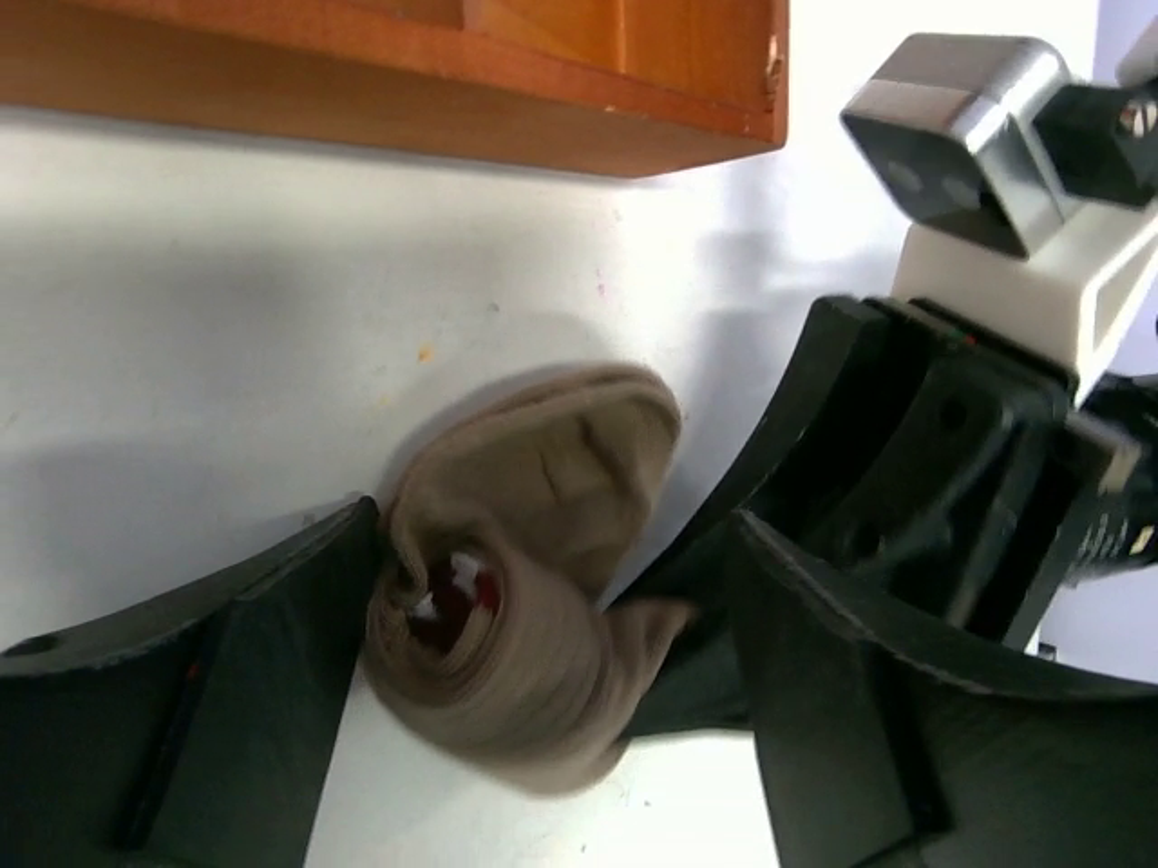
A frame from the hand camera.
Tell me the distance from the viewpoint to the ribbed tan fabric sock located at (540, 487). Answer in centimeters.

around 17.3 cm

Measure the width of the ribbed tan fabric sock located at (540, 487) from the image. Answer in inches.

around 2.9 in

